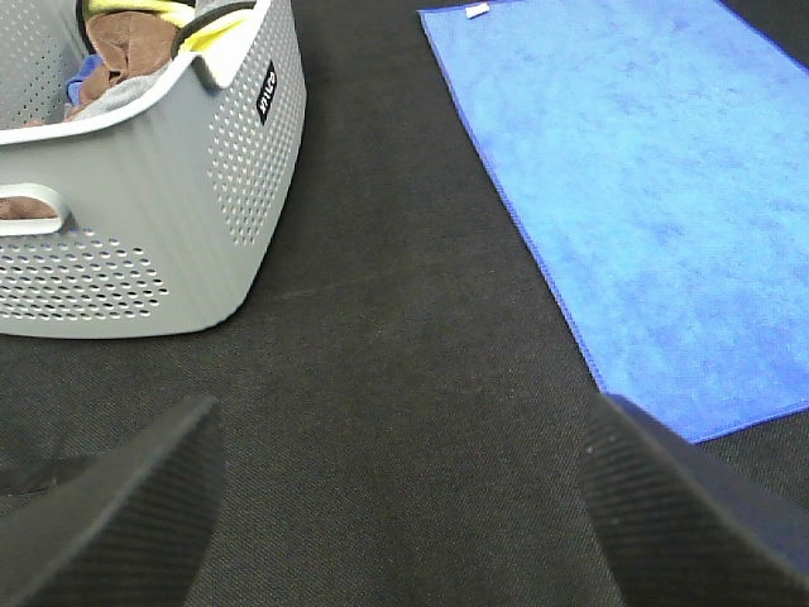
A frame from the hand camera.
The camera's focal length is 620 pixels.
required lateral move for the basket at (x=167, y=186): left
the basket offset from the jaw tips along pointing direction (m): 0.253
